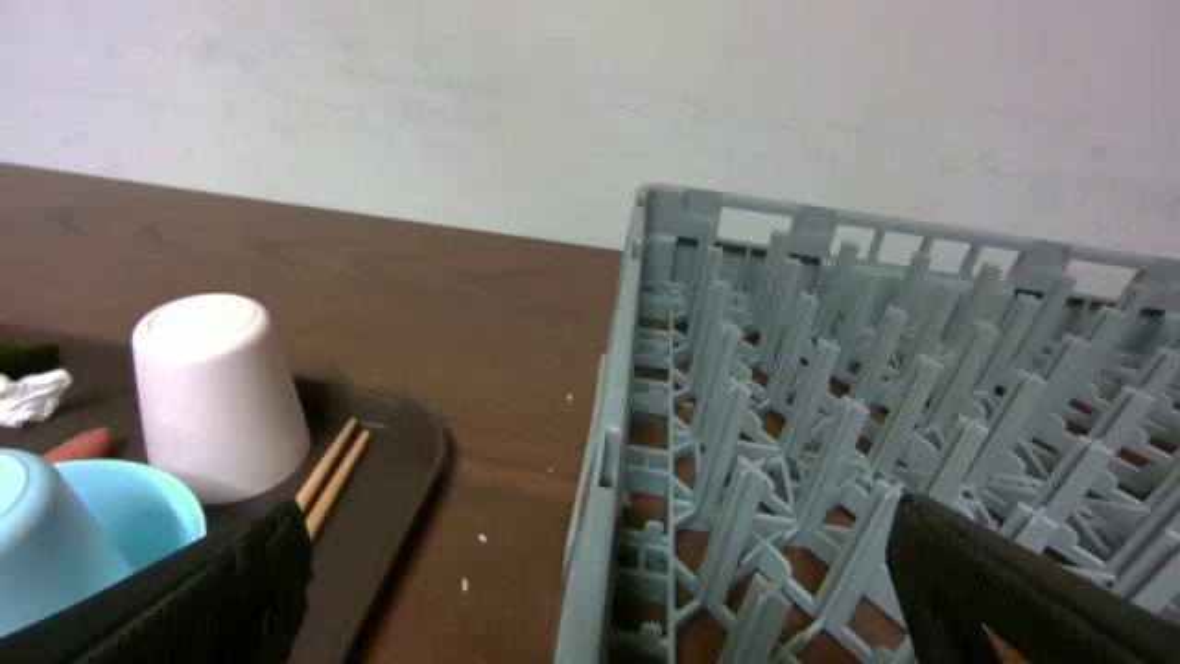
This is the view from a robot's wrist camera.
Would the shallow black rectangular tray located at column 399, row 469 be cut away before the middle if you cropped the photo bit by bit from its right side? no
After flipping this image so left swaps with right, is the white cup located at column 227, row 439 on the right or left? right
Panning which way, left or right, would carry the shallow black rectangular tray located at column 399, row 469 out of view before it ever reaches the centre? right
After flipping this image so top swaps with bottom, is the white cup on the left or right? left
